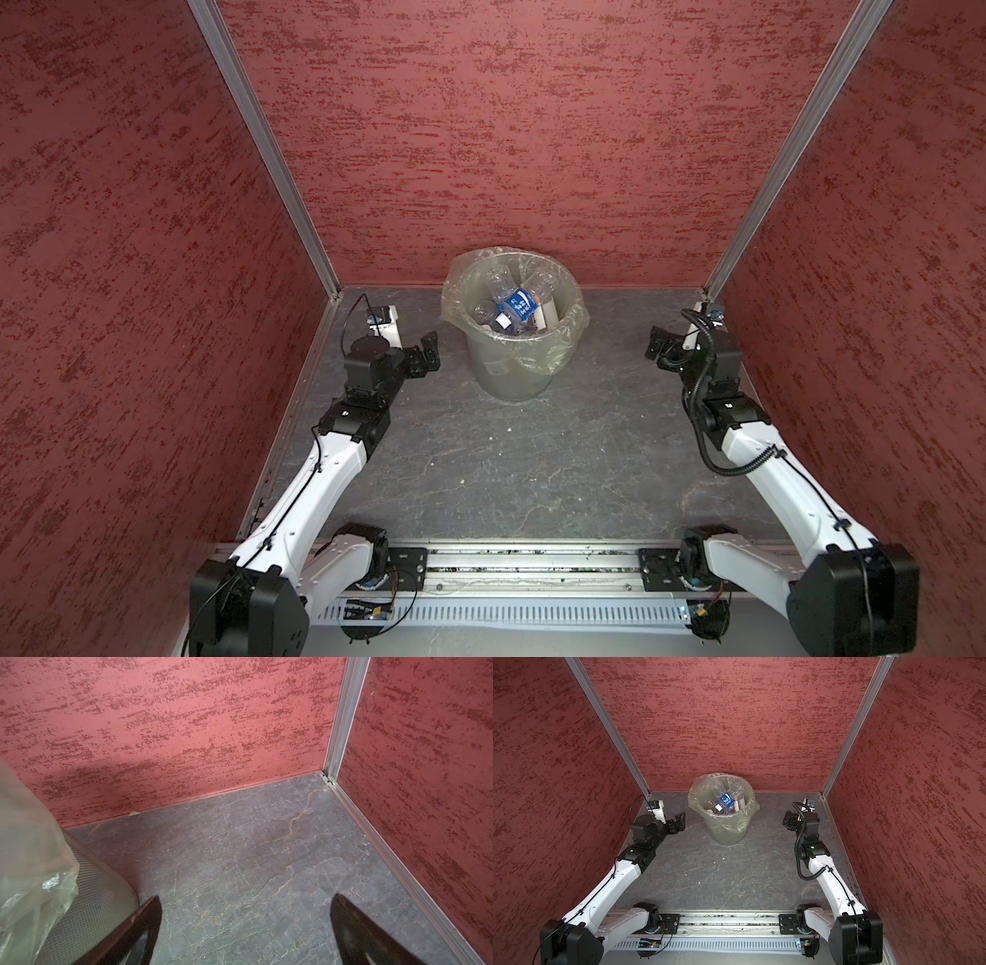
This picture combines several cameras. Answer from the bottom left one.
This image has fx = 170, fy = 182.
From the tips of the fingers, how far forward along the approach axis is the bin at (101,897)?
A. 22.4 cm
B. 88.6 cm
C. 44.6 cm
D. 11.3 cm
D

Say whether the arm needs to shift left or right to align with the bin at (101,897).
A. right
B. left
B

